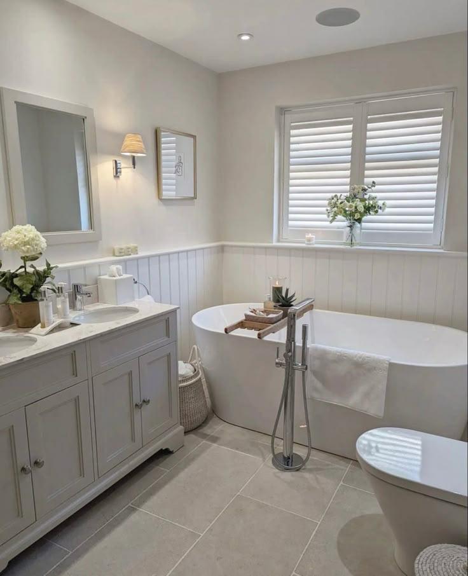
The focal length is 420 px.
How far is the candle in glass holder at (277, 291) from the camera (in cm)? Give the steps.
Edge pixels: (277, 279), (277, 302)
Real size: about 12.7 cm
Apparent size = 302 - 279 = 23 px
Distance from the camera = focal length * real size / apparent size = 420 * 12.7 / 23 = 231.9 cm
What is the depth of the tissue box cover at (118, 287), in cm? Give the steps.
Edge pixels: (97, 289), (134, 289)
Real size: about 19.5 cm
Apparent size = 134 - 97 = 37 px
Distance from the camera = focal length * real size / apparent size = 420 * 19.5 / 37 = 221.4 cm
